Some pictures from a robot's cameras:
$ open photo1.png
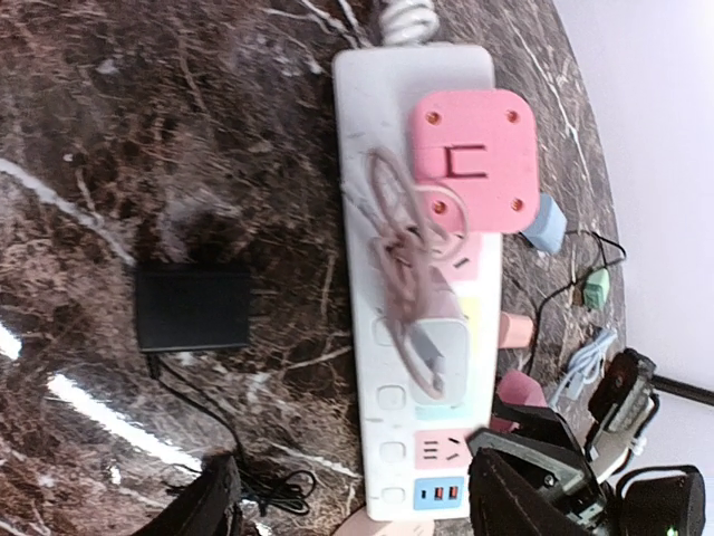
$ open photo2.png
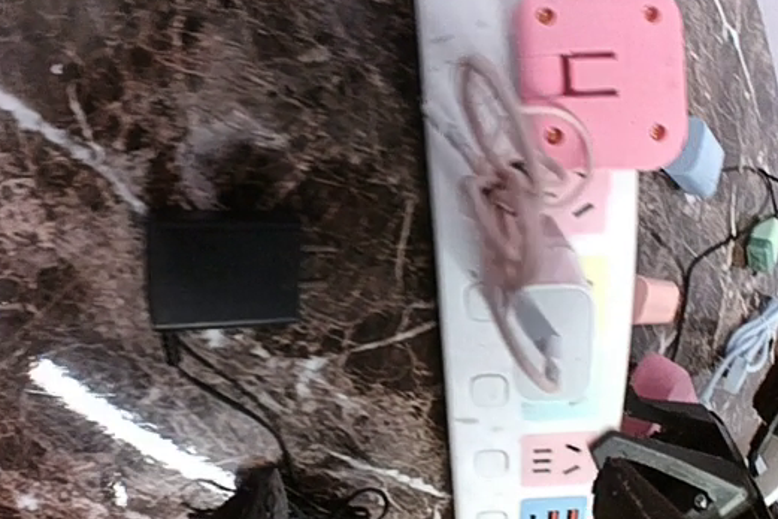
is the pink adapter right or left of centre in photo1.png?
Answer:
Right.
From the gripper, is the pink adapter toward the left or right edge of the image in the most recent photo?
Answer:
Right.
